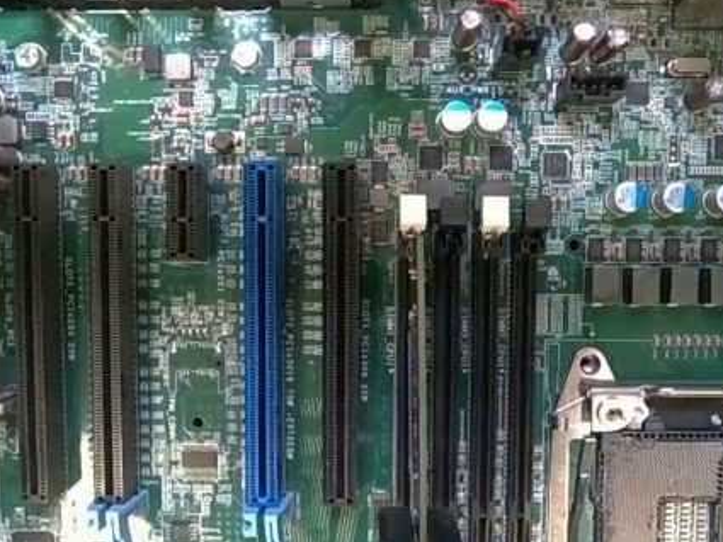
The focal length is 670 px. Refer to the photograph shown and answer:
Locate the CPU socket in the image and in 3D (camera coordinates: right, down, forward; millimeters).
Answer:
(686, 502), at (89, 63, 177)

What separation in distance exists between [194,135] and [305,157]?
0.100 ft

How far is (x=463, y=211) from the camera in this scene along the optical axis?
0.17m

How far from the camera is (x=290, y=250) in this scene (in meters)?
0.18

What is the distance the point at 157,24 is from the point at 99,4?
0.02 meters

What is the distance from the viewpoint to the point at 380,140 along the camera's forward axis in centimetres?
18.3

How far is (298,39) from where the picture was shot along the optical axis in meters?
0.18

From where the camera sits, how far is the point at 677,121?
182 millimetres

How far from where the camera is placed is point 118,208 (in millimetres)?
176

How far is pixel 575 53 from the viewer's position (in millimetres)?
177

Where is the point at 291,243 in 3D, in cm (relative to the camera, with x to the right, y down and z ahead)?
(-1.9, -0.7, 18.3)

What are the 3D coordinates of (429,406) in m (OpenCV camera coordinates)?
(0.018, 0.037, 0.180)

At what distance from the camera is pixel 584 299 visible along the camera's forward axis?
0.592ft

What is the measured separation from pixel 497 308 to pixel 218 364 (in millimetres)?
77

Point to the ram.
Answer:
(421, 420)

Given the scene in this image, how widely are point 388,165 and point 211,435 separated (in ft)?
0.29
